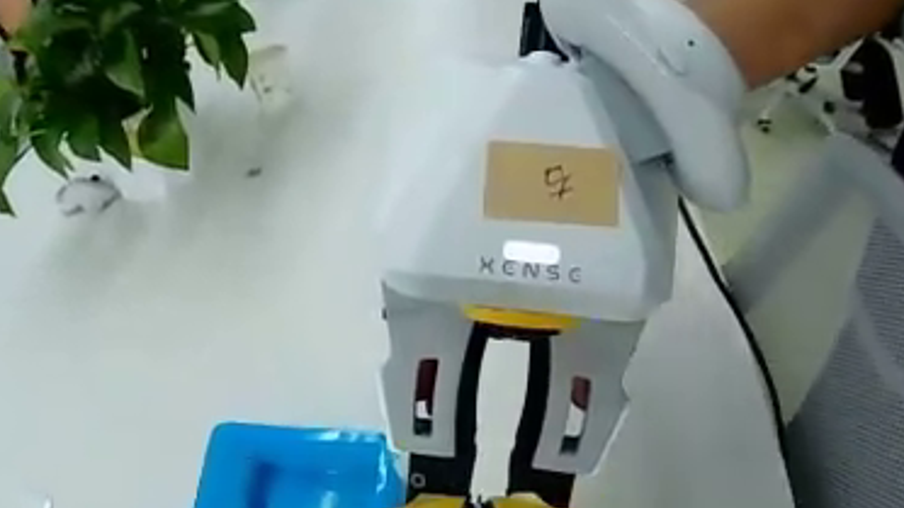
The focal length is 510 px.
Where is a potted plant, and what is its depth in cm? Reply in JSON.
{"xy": [100, 83], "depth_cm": 37.4}
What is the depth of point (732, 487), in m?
0.284
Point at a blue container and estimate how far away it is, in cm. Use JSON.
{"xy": [283, 494], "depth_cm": 30.3}
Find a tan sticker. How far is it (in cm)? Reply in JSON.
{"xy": [538, 181], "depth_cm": 9.6}
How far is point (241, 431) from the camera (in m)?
0.286
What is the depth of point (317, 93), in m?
0.693
